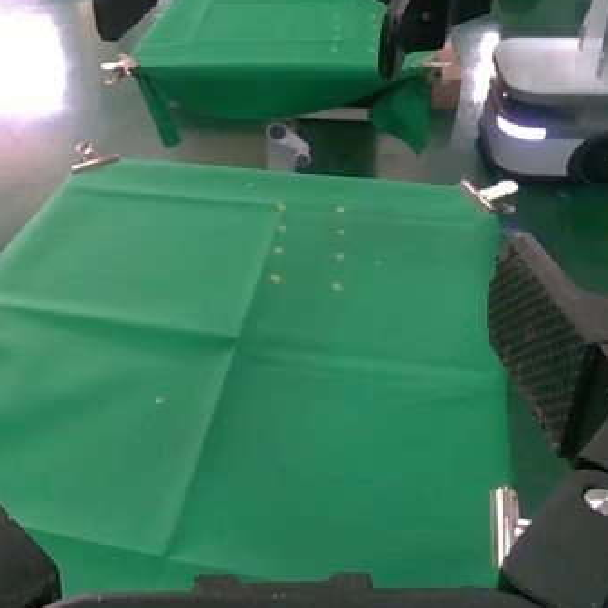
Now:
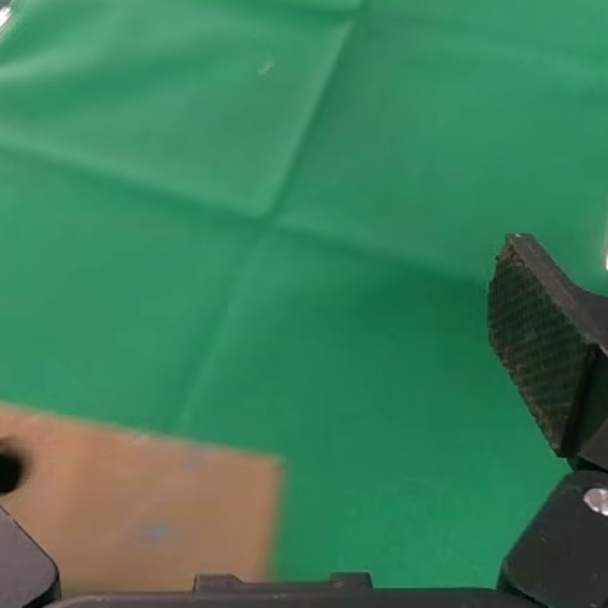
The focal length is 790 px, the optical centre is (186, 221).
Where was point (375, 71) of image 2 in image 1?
[259, 394]
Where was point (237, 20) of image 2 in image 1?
[130, 358]
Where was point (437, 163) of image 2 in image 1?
[324, 481]
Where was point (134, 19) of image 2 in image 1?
[33, 364]
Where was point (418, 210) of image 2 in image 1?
[311, 533]
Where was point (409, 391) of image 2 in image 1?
out of view
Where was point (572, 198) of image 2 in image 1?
[454, 502]
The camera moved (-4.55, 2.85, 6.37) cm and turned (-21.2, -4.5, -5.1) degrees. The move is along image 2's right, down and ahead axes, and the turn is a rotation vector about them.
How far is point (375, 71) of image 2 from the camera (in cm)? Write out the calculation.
In image 1: (259, 394)
Lens distortion: small
With the camera's turn undone = (259, 394) rotated by (21.2, 4.5, 5.1) degrees = (319, 107)
Disparity in x = 319 - 375 = -56 px
Pixels from centre = 319 - 186 = 133 px
Depth = (focal length * move right - pixels from centre * move ahead) / disparity = (790 * (-4.55) - 133 * 6.37) / (-56) = (-3594.5 - 847.21) / (-56) = -4441.71 / (-56) = 79.3 cm
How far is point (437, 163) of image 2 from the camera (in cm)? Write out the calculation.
In image 1: (324, 481)
Lens distortion: small
With the camera's turn undone = (324, 481) rotated by (21.2, 4.5, 5.1) degrees = (370, 195)
Disparity in x = 370 - 437 = -67 px
Pixels from centre = 370 - 186 = 184 px
Depth = (focal length * move right - pixels from centre * move ahead) / disparity = (790 * (-4.55) - 184 * 6.37) / (-67) = (-3594.5 - 1172.08) / (-67) = -4766.58 / (-67) = 71.1 cm
